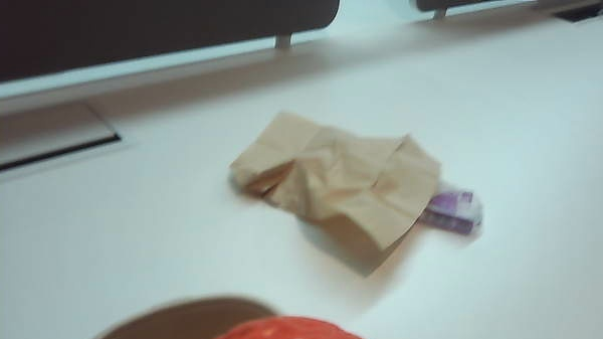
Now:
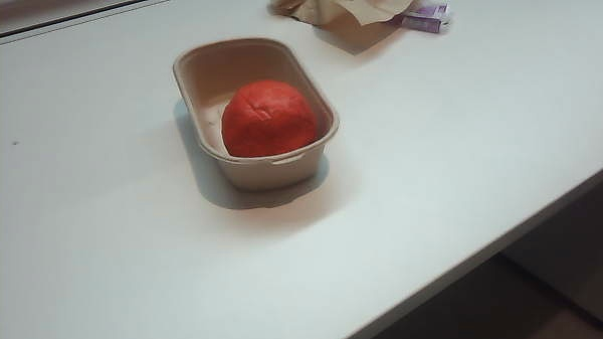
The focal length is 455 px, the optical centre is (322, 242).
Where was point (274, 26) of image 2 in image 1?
[240, 218]
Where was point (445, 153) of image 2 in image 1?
out of view
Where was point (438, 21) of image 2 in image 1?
[469, 222]
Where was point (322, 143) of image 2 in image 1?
out of view
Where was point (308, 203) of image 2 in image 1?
out of view
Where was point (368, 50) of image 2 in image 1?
[381, 267]
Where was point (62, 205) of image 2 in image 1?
out of view
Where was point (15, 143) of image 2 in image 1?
out of view
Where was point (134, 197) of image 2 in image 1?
out of view
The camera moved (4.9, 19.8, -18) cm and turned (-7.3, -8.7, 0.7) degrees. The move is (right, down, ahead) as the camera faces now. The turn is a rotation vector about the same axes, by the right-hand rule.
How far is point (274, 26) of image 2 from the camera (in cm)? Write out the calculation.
Same point in image 1: (240, 218)
Lens distortion: small
Corrected for the turn = (240, 218) rotated by (7.3, 8.7, -0.7) degrees = (309, 160)
Disparity in y = 160 - 26 = 134 px
Pixels from centre = 160 - 242 = -82 px
Depth = (focal length * move down - pixels from centre * move ahead) / disparity = (455 * 19.8 - (-82) * (-18)) / 134 = (9009 - 1476) / 134 = 7533 / 134 = 56.2 cm
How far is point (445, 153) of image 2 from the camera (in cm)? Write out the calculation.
Same point in image 1: out of view, so can't triangulate
Depth by eye ~ 41.3 cm
